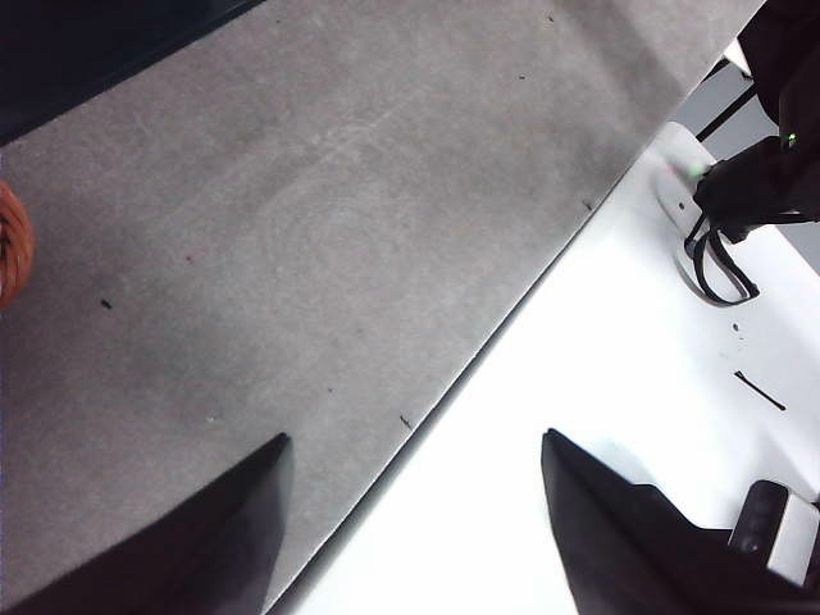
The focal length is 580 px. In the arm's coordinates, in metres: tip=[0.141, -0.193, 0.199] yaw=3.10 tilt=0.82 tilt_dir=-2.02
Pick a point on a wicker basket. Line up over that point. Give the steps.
Wicker basket: pixel (16, 227)
Going straight down, the gripper lands at: (274, 498)
Gap right in the image ≈ -0.111 m
Gap up in the image ≈ 0.086 m
Image right, in the arm's axes = (cos(yaw), sin(yaw)) = (cos(3.10), sin(3.10)) = (-0.999, 0.042)
Image up, in the arm's axes = (-sin(yaw), cos(yaw)) = (-0.042, -0.999)
Move = gap right × image right + gap up × image up = -0.111 × (-0.999, 0.042) + 0.086 × (-0.042, -0.999) = (0.107, -0.091) m
New position = tip + move = (0.141, -0.193) + (0.107, -0.091) = (0.248, -0.284) m
Distance to move = √(0.107² + (-0.091)²) = 0.140 m
Lined up already (within 0.02 m)? 0.140 ≥ 0.02, so no
